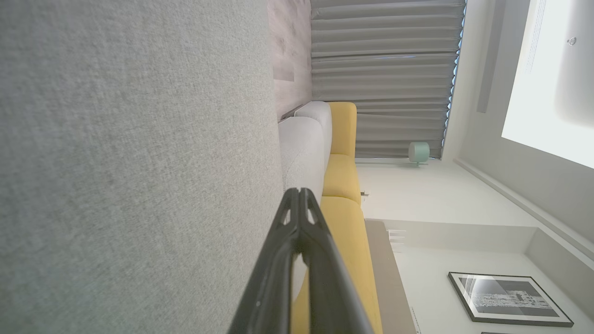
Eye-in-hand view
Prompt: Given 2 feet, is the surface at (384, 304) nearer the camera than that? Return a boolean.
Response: False

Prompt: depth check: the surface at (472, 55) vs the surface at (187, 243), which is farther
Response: surface at (472, 55)

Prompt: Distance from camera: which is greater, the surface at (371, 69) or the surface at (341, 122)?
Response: surface at (371, 69)

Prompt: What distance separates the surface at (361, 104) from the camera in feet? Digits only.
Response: 11.4

